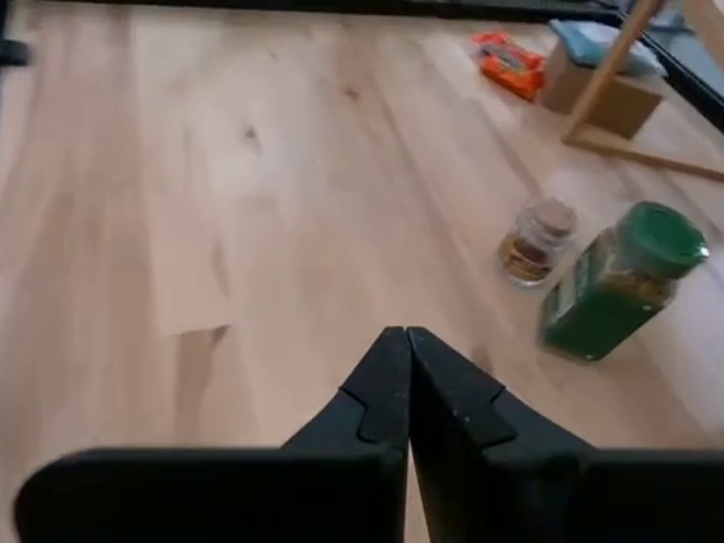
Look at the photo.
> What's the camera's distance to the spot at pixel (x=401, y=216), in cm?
Around 37.7cm.
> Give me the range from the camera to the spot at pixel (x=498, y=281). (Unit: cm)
Close to 35.6cm.
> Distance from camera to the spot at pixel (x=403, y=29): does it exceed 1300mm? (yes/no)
no
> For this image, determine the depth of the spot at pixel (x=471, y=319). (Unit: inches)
Around 13.0in.
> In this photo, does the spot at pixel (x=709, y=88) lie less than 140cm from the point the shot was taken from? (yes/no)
yes
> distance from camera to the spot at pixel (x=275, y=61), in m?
Approximately 0.472m.
